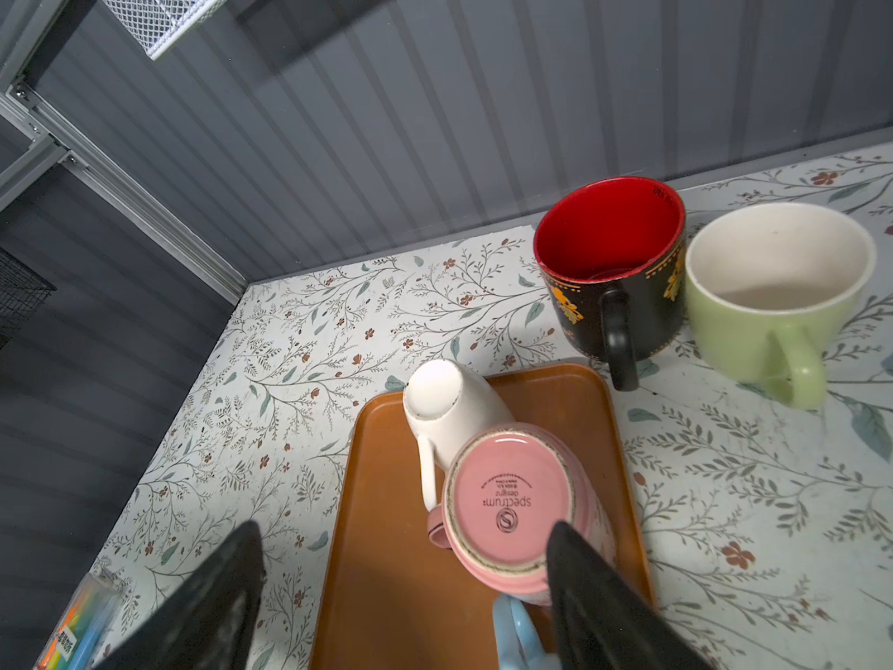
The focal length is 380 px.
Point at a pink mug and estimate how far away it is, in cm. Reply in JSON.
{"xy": [519, 484], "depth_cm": 21.4}
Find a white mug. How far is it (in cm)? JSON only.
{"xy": [451, 403], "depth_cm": 27.9}
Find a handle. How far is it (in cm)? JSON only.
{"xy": [611, 301], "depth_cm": 26.3}
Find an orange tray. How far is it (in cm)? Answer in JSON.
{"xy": [403, 606], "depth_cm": 31.8}
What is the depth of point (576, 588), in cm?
7.8
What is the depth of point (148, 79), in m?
0.521
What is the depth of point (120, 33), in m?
0.478
